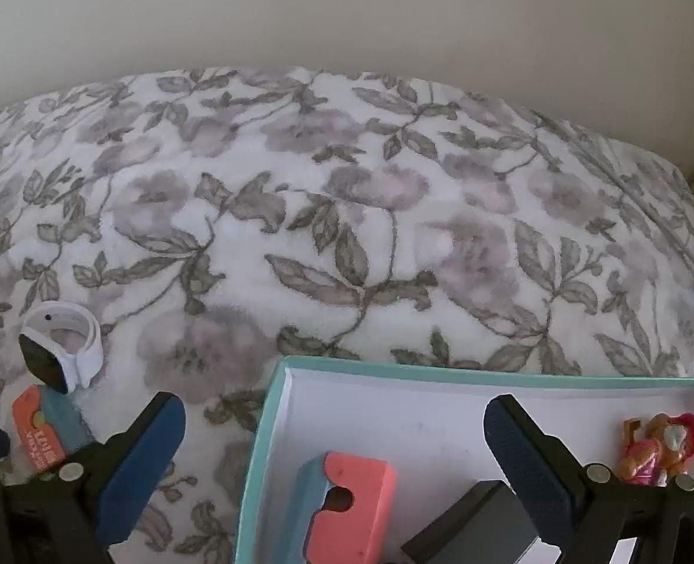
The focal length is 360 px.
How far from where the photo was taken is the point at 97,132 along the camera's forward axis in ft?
0.880

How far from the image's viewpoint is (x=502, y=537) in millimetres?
115

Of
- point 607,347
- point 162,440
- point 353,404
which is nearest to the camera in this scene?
point 162,440

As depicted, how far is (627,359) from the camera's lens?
7.36 inches

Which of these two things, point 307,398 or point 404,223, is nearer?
point 307,398

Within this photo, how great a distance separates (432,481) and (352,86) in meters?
0.312

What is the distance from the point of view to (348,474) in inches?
5.30

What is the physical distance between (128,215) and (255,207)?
0.090m

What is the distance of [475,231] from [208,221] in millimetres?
168

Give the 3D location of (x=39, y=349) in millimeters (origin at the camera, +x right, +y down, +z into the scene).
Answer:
(-157, 34, 133)

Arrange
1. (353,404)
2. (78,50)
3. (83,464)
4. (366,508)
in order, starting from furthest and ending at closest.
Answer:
(78,50)
(353,404)
(366,508)
(83,464)

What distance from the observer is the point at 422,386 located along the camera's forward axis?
167mm

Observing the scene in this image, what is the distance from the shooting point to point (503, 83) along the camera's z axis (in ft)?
1.094

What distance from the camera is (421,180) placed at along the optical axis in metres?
0.243

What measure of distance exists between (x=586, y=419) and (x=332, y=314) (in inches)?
6.37

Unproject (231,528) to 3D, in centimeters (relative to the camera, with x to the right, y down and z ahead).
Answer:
(-5.4, 11.8, 13.7)

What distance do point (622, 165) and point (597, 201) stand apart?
0.097 metres

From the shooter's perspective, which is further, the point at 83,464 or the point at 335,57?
the point at 335,57

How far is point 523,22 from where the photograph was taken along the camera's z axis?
268 millimetres

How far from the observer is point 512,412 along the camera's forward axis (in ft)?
0.294

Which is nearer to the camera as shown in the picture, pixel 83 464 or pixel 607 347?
pixel 83 464

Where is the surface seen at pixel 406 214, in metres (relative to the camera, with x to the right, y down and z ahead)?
(0.038, -0.043, 0.226)

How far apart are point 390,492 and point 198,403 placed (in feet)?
0.337
